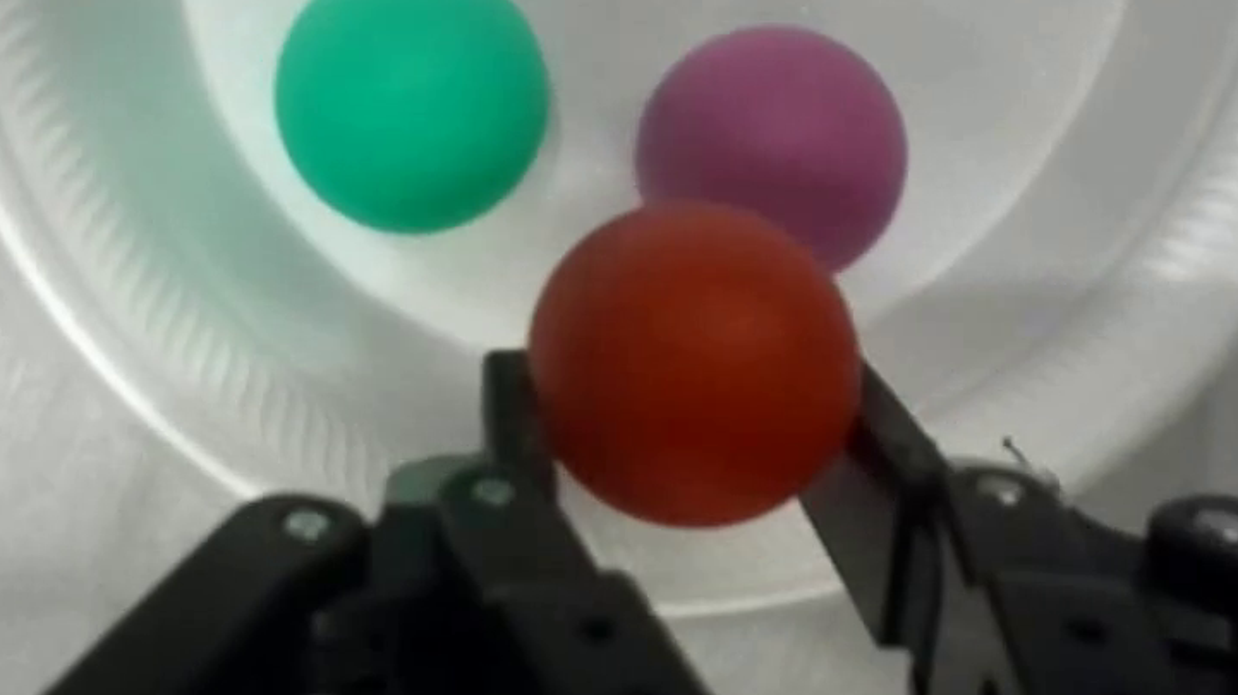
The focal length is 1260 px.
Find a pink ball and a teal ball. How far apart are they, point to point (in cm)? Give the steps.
Pink ball: at (771, 139), depth: about 17.0 cm
Teal ball: at (411, 98), depth: about 17.2 cm
Offset across the image: about 4.9 cm
Depth offset = 17.2 - 17.0 = 0.2 cm
Straight-line distance = sqrt(offset across the image^2 + depth offset^2) = sqrt(4.9^2 + 0.2^2) = 4.9 cm
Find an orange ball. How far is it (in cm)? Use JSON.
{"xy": [694, 362], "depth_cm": 13.6}
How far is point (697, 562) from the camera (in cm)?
21.1
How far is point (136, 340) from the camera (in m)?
0.194
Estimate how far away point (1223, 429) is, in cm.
23.8
